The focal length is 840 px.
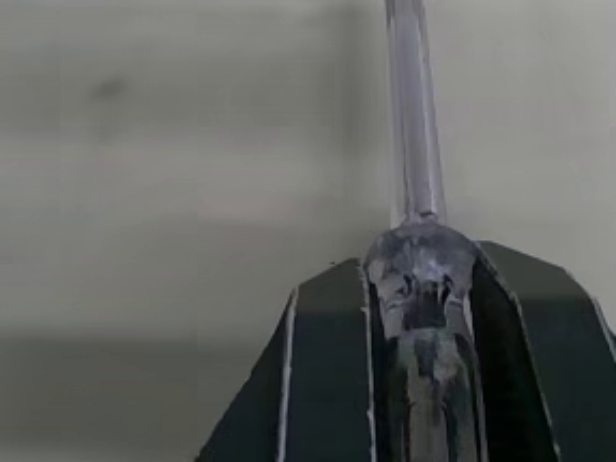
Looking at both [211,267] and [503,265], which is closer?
[503,265]

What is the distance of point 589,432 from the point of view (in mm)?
62

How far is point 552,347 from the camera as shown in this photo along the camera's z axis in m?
0.070

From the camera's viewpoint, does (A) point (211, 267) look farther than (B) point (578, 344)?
Yes

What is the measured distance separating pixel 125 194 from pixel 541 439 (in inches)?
3.08

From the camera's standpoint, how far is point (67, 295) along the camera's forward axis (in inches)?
4.60

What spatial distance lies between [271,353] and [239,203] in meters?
0.050

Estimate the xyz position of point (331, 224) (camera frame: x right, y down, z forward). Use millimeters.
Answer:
(3, -1, 119)

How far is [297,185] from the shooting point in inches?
4.83

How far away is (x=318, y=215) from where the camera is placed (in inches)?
4.72

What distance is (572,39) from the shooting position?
0.131 metres

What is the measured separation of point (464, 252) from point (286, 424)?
0.112ft

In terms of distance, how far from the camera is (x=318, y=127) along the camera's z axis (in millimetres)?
127

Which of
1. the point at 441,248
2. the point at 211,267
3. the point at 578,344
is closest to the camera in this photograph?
the point at 578,344

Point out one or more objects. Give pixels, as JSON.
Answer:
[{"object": "slim clear screwdriver", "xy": [413, 123]}]

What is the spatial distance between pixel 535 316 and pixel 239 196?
59 millimetres

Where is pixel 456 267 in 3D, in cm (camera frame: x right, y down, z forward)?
(1.6, 0.4, 9.0)

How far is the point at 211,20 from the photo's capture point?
0.138m
